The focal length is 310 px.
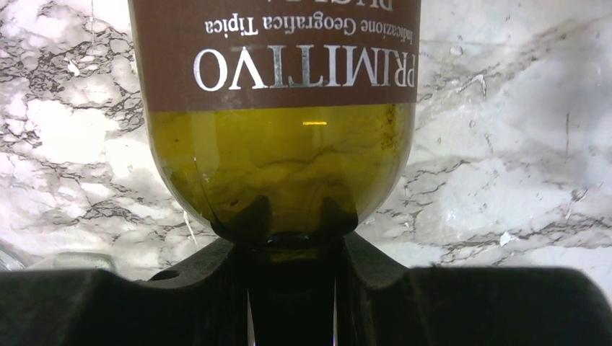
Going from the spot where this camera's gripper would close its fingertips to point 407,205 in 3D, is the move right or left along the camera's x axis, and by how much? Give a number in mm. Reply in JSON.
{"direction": "right", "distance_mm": 63}

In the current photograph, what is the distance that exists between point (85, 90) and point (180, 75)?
0.542 ft

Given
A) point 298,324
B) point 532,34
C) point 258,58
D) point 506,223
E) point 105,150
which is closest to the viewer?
point 258,58

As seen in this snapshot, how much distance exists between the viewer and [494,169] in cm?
17.1

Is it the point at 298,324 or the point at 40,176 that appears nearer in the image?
the point at 298,324

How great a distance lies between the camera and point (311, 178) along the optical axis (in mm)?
78

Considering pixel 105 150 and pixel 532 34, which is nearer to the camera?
pixel 532 34

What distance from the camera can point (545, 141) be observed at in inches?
6.48

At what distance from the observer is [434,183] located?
177 mm

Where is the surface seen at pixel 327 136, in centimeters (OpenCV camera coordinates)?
(0.5, -0.9, 7.6)

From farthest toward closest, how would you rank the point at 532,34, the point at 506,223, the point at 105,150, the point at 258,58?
1. the point at 105,150
2. the point at 506,223
3. the point at 532,34
4. the point at 258,58

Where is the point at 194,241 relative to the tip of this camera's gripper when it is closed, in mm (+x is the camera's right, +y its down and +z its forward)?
(-70, 25, 57)

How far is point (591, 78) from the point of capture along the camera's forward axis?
0.511 ft

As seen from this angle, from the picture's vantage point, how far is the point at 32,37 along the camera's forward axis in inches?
7.58

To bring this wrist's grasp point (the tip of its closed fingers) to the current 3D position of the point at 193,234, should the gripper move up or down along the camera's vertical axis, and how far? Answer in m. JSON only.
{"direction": "down", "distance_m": 0.020}

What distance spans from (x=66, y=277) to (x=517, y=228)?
0.669ft

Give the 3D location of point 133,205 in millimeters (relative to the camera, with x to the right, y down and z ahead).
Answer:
(-116, 20, 207)

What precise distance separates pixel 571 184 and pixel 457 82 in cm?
8.3

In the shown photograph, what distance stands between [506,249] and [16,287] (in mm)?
209

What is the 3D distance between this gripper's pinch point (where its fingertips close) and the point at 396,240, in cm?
7.2

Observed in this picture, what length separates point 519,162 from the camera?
0.553 feet

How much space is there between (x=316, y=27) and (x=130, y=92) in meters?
0.165

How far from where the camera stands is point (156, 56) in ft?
0.253

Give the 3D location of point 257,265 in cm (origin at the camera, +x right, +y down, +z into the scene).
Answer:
(-1.6, 2.9, 10.0)

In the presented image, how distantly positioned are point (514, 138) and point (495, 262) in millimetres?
73

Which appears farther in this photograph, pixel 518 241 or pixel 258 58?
pixel 518 241

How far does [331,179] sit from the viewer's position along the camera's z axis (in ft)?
0.261
